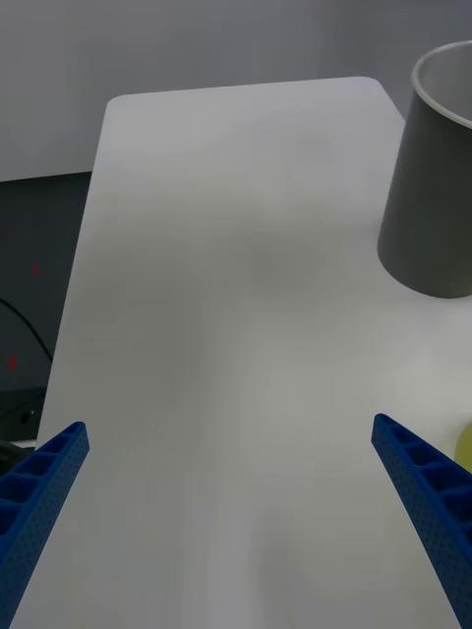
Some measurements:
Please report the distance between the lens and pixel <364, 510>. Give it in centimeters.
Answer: Pixel <364, 510> sits 35.9 centimeters from the camera.
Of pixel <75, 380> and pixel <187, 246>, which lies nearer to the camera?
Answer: Pixel <75, 380> and pixel <187, 246> differ in depth, and the closer of them is pixel <75, 380>.
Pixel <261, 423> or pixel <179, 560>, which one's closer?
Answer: Of pixel <179, 560> and pixel <261, 423>, the camera is closer to pixel <179, 560>.
